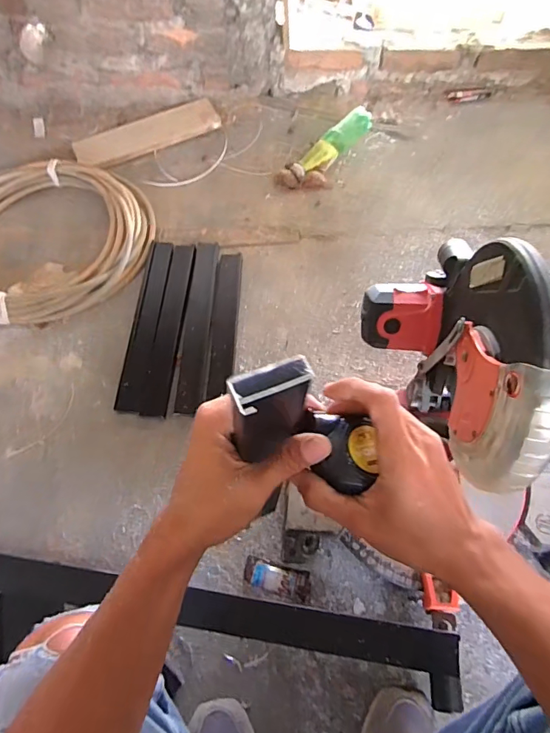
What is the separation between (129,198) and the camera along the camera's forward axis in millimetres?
1011

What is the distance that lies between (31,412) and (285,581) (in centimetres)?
53.5

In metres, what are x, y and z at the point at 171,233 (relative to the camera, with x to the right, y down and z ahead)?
(-0.226, -0.291, 1.010)

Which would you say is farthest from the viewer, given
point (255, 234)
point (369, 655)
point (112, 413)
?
point (255, 234)

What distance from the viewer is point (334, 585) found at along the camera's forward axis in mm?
694

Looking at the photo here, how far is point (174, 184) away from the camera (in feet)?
3.47

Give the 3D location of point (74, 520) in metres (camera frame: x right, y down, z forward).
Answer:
(-0.327, 0.252, 0.755)

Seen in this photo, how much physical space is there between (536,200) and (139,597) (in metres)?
1.09

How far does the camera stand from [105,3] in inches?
39.96

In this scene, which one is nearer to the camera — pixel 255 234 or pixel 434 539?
pixel 434 539

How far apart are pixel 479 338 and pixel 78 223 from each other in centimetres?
88.3

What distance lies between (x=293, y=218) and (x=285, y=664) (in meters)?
0.82

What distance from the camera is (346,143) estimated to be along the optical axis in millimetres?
1068

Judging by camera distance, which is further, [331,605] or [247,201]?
[247,201]

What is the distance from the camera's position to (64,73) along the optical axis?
1131 mm

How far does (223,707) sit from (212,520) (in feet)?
1.47

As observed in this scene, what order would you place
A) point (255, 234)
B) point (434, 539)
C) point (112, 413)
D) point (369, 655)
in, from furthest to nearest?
point (255, 234)
point (112, 413)
point (369, 655)
point (434, 539)

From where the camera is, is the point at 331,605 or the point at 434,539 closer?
the point at 434,539

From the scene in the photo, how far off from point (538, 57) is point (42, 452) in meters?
1.40

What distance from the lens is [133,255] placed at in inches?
37.54

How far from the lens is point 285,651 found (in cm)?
65.6

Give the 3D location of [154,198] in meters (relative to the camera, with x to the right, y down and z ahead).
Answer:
(-0.269, -0.375, 1.034)

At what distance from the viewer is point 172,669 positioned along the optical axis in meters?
0.65
